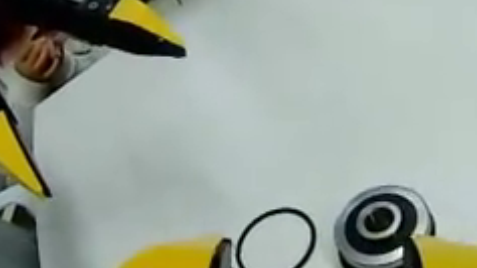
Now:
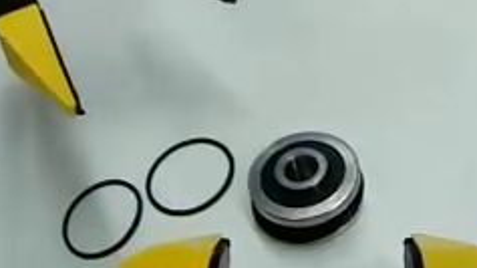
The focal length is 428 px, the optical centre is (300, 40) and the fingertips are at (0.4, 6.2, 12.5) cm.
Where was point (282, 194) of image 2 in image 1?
[366, 244]
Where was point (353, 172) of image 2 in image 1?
[424, 215]
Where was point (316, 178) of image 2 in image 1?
[394, 226]
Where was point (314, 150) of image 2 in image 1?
[388, 202]
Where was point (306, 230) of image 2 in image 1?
out of view
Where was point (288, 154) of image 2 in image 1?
[366, 209]
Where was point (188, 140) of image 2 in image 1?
[267, 212]
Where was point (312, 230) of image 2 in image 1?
out of view
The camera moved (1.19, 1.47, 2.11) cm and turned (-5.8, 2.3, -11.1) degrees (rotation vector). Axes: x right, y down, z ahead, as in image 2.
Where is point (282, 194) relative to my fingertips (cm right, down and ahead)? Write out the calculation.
Same point in image 1: (366, 244)
Lens distortion: too large to triangulate
Depth ≈ 14.2 cm
Right of the camera ≈ -0.6 cm
Down from the camera ≈ 5.3 cm
Offset = (right, down, depth) − fingertips = (-0.6, 5.3, 14.2) − (0.4, 6.2, 12.5) = (-1.0, -0.9, 1.7) cm
Would the fingertips close on that exact spot? no
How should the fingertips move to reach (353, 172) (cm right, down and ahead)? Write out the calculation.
Same point in image 1: (424, 215)
Lens distortion: too large to triangulate
Depth ≈ 14.6 cm
Right of the camera ≈ 1.9 cm
Down from the camera ≈ 4.7 cm
Offset = (right, down, depth) − fingertips = (1.9, 4.7, 14.6) − (0.4, 6.2, 12.5) = (1.5, -1.5, 2.1) cm
Would the fingertips close on that exact spot? no
